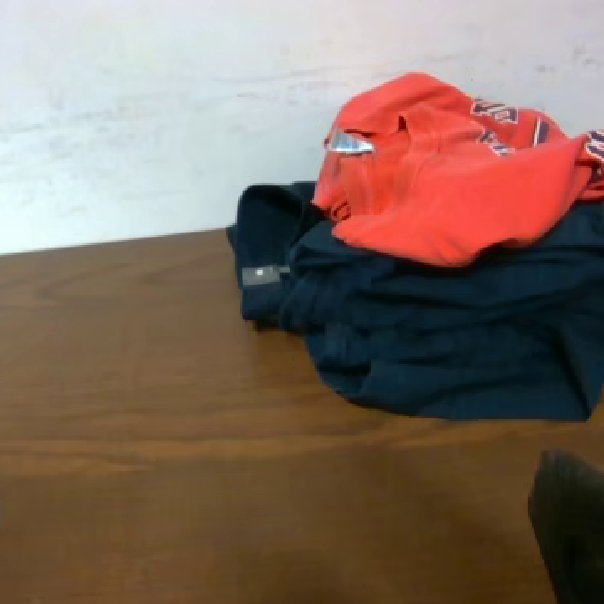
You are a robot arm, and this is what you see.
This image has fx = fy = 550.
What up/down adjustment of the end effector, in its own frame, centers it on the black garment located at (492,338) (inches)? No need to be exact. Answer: 4 in down
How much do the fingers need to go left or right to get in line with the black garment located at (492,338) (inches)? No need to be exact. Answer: 6 in to the right
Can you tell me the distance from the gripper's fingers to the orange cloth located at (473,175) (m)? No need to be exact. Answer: around 0.29 m
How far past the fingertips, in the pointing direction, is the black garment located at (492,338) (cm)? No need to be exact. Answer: around 24 cm
